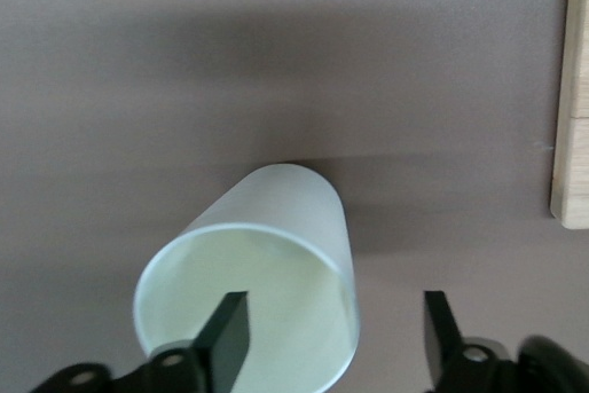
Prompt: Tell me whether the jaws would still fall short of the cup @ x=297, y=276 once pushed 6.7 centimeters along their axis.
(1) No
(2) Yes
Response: 1

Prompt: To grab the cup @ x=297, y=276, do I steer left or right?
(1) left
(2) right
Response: 1

